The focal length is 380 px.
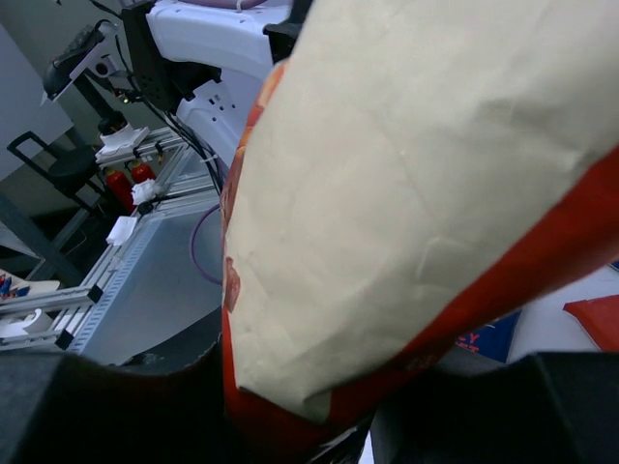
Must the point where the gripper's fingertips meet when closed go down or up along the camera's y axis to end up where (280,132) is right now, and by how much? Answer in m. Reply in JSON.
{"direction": "up", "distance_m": 0.036}

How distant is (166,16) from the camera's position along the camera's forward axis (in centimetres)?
38.4

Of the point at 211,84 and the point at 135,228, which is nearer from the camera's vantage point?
the point at 211,84

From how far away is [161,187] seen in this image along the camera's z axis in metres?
1.049

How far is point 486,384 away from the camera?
4.3cm

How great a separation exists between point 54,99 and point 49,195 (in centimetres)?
224.6

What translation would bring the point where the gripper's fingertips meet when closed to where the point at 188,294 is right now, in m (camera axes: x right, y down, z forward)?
(-0.224, 0.086, 0.532)

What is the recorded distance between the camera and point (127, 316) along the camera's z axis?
0.686m

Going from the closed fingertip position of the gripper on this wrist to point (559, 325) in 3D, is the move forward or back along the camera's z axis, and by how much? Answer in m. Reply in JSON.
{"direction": "forward", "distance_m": 0.293}

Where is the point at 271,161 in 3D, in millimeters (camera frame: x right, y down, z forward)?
(-7, -12, 62)

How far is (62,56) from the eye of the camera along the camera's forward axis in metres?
0.658

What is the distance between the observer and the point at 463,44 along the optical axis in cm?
4.2

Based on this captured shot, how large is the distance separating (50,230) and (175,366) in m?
3.001

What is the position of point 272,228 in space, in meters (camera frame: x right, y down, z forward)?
(-0.007, -0.001, 0.062)

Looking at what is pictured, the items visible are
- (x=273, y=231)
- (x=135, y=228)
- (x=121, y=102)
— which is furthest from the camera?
(x=121, y=102)

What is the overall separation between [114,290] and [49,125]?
6.884ft

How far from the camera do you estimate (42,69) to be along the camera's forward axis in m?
2.240

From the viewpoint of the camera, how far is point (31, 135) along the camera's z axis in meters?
2.050

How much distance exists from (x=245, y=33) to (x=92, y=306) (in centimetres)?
63.7

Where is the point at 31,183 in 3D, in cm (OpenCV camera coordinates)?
(-177.2, -33.3, 235.3)

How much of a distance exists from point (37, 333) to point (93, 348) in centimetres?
16.3

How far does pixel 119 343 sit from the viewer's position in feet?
2.098

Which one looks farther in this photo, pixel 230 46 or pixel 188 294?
pixel 188 294

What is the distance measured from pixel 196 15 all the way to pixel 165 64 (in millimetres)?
93

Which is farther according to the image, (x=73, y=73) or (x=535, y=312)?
(x=73, y=73)

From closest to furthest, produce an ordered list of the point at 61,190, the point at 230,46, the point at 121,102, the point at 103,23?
the point at 230,46 < the point at 103,23 < the point at 121,102 < the point at 61,190

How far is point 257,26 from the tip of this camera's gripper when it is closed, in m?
0.270
